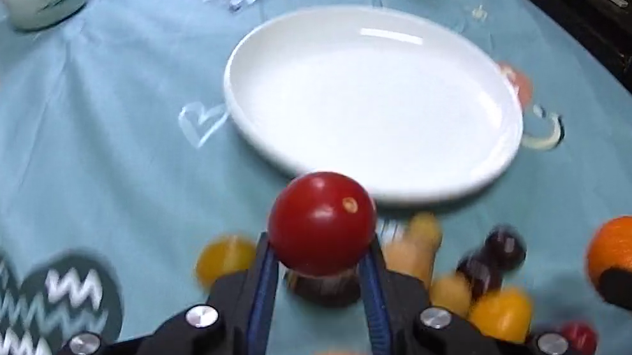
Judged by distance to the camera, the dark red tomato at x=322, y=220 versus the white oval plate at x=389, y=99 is closer.
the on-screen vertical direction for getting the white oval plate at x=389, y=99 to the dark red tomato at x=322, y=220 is down
